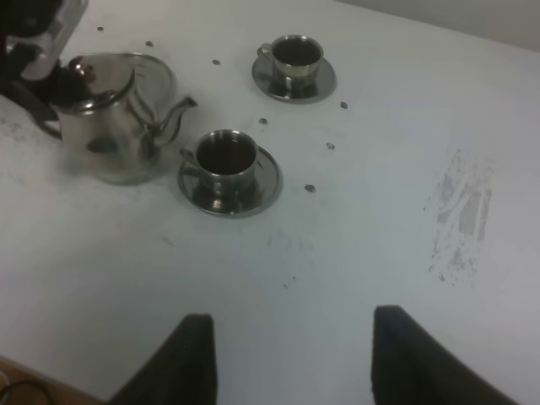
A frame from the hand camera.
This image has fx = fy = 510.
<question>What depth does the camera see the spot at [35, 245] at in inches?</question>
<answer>about 17 in</answer>
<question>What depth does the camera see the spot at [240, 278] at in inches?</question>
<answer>about 16 in</answer>
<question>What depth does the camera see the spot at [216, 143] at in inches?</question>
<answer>about 18 in</answer>
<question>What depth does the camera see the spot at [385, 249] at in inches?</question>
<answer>about 17 in</answer>
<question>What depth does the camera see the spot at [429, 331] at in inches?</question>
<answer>about 15 in</answer>
